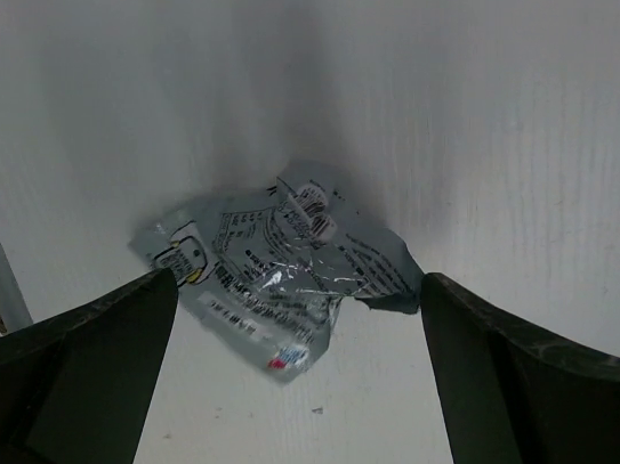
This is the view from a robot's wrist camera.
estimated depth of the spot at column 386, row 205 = 17.2 centimetres
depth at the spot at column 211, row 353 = 20.5 centimetres
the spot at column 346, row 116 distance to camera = 16.1 centimetres
